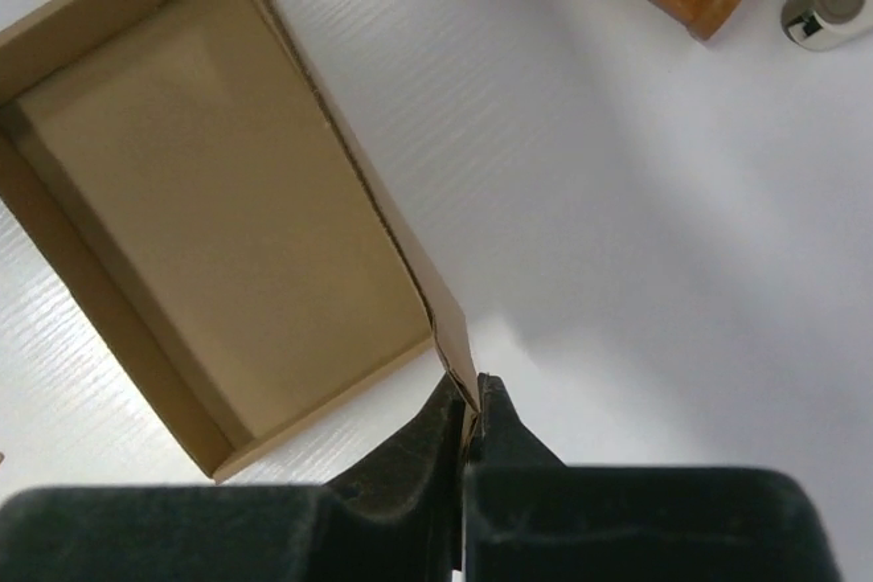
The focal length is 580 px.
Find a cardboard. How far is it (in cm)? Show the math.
Pixel: (151, 131)
Edge pixels: (89, 316), (357, 143)
Size in the image = √((357 − 89)² + (316 − 143)²) = 319 px
True size ≈ 14.2 cm
Distance = focal length × true size / size in the image = 580 × 14.2 / 319 = 25.8 cm
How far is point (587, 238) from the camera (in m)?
0.284
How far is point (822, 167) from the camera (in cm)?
29.0
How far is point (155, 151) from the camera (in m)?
0.264
